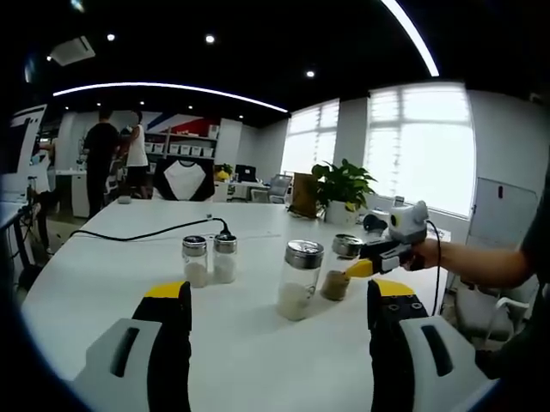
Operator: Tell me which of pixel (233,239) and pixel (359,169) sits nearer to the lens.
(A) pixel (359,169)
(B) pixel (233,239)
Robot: (B)
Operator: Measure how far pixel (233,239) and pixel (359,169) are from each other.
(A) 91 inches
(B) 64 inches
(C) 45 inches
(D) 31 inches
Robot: (D)
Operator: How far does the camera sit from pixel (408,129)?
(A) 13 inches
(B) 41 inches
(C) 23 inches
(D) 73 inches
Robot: (D)
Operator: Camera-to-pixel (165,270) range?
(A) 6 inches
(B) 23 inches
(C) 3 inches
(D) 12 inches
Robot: (D)
